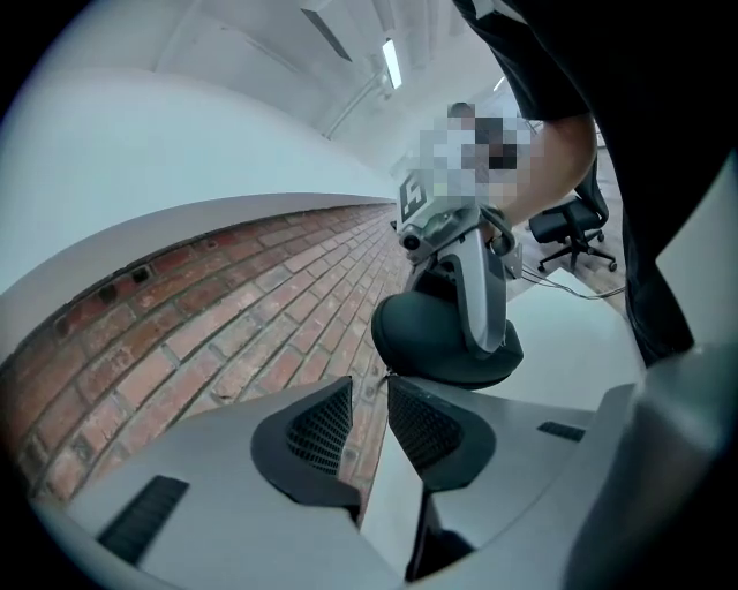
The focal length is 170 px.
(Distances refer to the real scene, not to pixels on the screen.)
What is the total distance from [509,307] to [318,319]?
540mm

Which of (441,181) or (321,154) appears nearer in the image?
(441,181)

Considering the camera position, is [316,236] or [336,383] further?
[316,236]

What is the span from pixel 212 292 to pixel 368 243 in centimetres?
91.0

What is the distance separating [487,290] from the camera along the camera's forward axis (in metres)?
0.099

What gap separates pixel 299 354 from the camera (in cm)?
37.9

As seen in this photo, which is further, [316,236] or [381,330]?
[316,236]

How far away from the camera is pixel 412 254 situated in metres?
0.187

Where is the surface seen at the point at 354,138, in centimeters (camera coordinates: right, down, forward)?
(-29.6, -350.5, 321.0)

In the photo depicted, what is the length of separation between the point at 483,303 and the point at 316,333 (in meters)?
0.421

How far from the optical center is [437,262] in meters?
0.174

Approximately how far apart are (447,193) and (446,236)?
40 mm

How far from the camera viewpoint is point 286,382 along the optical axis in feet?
1.051

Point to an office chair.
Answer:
(570, 226)

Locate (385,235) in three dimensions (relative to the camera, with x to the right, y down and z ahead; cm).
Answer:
(16.0, -50.3, 149.6)

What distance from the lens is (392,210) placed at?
8.865ft

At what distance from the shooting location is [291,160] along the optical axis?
0.628 metres

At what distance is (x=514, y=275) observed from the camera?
157 millimetres
